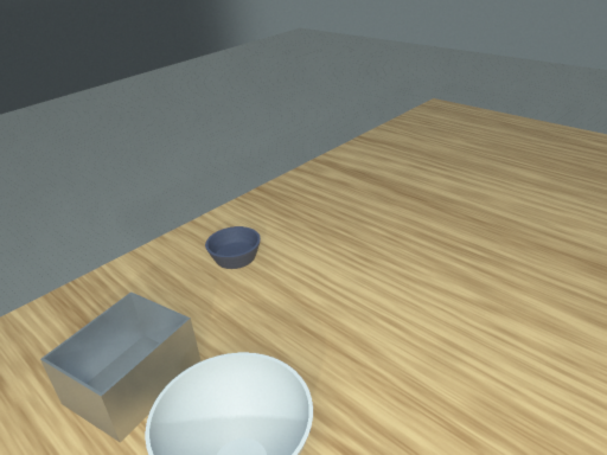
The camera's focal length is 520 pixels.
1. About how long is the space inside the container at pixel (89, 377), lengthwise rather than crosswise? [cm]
about 10 cm
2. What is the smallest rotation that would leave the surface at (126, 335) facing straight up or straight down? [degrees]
about 90 deg
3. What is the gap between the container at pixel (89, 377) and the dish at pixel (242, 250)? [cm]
about 13 cm
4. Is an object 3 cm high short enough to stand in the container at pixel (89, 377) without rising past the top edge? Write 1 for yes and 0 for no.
1
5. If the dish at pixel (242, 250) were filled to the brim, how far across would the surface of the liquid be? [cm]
about 6 cm
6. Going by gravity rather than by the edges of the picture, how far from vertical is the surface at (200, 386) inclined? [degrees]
about 26 deg
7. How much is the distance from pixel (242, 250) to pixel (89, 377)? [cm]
about 25 cm
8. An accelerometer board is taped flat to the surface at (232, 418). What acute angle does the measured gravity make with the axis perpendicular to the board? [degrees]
about 49 deg
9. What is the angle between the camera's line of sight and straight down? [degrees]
about 58 deg
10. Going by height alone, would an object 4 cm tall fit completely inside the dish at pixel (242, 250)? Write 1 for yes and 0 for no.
0
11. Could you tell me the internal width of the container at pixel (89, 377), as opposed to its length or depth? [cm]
about 8 cm
